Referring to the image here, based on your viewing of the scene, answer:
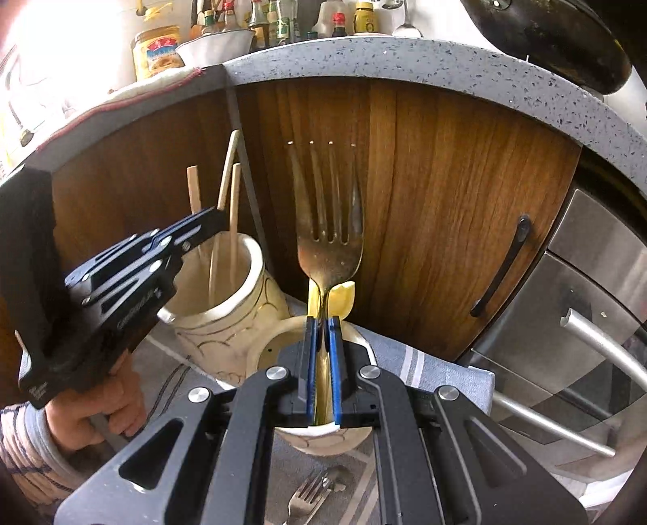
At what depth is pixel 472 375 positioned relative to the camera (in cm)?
22.5

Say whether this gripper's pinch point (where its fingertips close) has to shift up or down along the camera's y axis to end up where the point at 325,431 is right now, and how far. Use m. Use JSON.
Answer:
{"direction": "down", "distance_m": 0.052}

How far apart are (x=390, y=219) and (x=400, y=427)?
0.897 feet

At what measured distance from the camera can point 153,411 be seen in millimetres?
208

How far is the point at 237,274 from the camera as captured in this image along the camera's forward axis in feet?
0.596

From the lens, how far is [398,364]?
0.806 feet

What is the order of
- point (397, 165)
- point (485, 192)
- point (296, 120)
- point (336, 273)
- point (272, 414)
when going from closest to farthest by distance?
1. point (272, 414)
2. point (336, 273)
3. point (485, 192)
4. point (397, 165)
5. point (296, 120)

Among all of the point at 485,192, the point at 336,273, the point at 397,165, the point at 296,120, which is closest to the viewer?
the point at 336,273

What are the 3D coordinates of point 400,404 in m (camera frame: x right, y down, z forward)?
(0.023, 0.041, 0.062)

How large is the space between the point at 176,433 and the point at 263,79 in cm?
34.3

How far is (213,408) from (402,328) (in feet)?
1.306

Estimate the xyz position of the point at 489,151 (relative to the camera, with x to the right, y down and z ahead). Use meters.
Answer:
(0.152, -0.102, 0.168)

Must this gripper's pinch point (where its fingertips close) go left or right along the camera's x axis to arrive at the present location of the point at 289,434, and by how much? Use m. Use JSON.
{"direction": "left", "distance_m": 0.020}

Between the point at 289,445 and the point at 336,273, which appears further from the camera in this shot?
the point at 289,445

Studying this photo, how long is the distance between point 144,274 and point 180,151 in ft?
1.022

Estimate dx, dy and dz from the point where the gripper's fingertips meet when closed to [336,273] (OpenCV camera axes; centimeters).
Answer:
(0.7, -3.2, 0.7)

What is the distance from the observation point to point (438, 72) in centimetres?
13.4

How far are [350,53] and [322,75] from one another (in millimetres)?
43

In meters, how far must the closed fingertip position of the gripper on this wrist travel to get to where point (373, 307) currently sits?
0.322

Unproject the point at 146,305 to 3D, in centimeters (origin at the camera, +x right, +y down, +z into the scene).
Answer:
(-8.2, 1.9, 9.5)

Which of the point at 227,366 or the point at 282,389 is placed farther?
the point at 227,366

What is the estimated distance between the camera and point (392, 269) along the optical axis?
0.347 meters

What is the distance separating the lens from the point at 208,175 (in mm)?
382

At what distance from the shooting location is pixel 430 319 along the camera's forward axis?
1.159 ft

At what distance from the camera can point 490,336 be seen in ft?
0.939

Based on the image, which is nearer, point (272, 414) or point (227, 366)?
point (272, 414)

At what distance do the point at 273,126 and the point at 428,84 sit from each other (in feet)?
0.802
